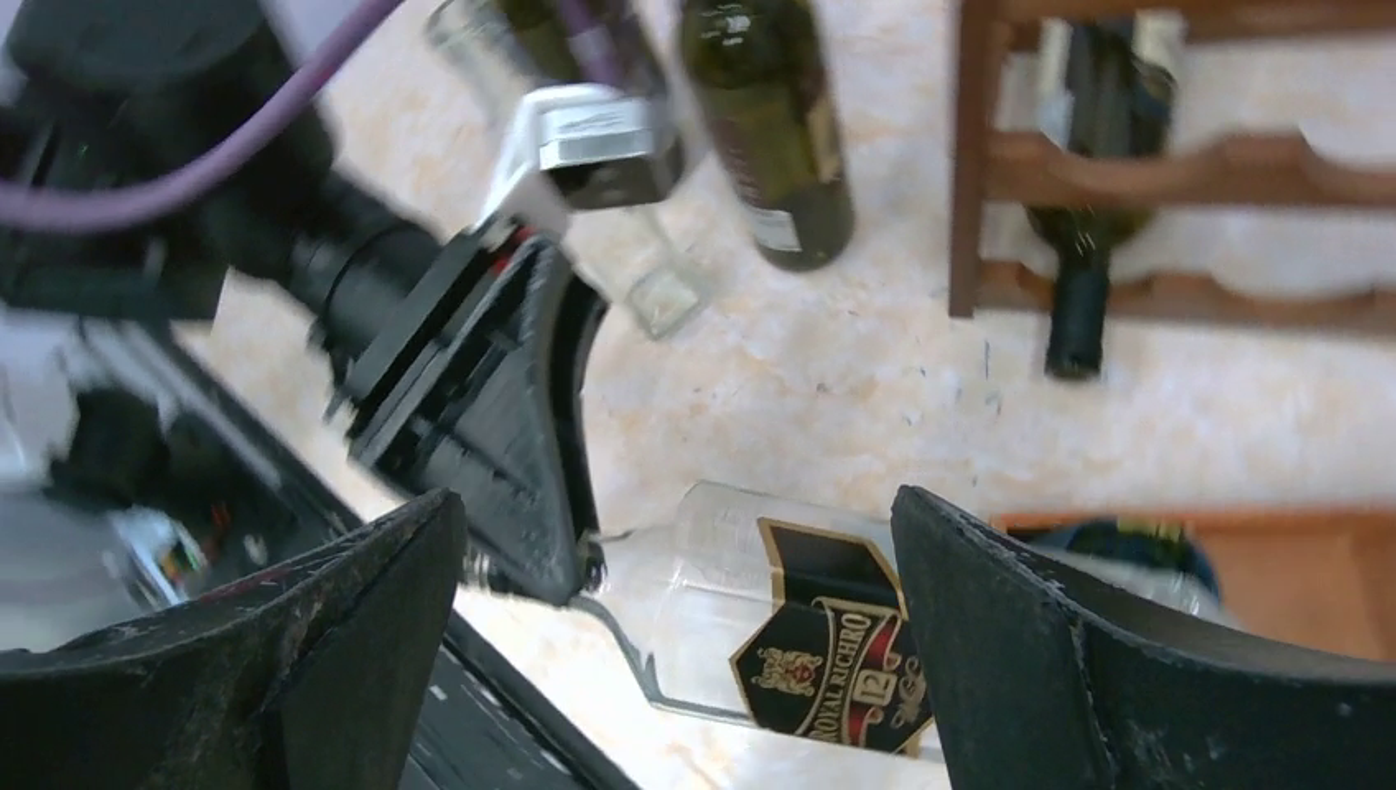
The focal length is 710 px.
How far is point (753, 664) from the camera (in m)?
0.224
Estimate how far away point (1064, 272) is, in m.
0.405
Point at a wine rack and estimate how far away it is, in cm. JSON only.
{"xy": [1258, 168], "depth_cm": 28.7}
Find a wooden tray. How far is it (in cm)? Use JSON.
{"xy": [1306, 560], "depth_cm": 35.3}
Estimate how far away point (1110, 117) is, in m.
0.391
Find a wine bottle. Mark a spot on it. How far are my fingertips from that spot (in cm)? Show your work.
Where the fingertips would meet: pixel (679, 498), depth ≈ 14.9 cm
Wine bottle: pixel (748, 40), depth ≈ 33.0 cm
Ahead = object depth - fingertip depth = 33.0 - 14.9 = 18.1 cm
Right of the fingertips ≈ 2.7 cm
Down from the fingertips ≈ -18.8 cm
Straight-line distance = sqrt(ahead^2 + right^2 + down^2) = sqrt(18.1^2 + 2.7^2 + (-18.8)^2) = 26.2 cm
